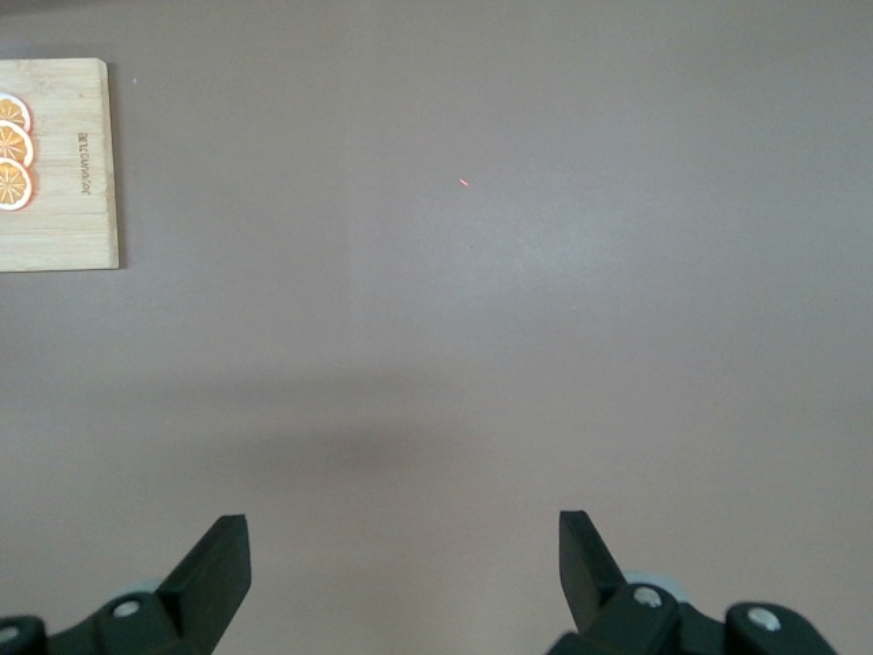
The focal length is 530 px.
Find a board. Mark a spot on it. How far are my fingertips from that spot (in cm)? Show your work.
Where the fingertips would meet: at (405, 521), depth ≈ 16.4 cm
Board: at (59, 225), depth ≈ 60.8 cm
Forward = object depth − fingertip depth = 60.8 − 16.4 = 44.4 cm
Right of the fingertips ≈ -43.2 cm
Down from the fingertips ≈ -18.0 cm
Distance = √(forward² + right² + down²) = √(44.4² + (-43.2)² + (-18.0)²) = 64.5 cm
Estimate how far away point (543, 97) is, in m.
0.61
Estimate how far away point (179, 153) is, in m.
0.62
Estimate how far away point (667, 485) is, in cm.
63.8
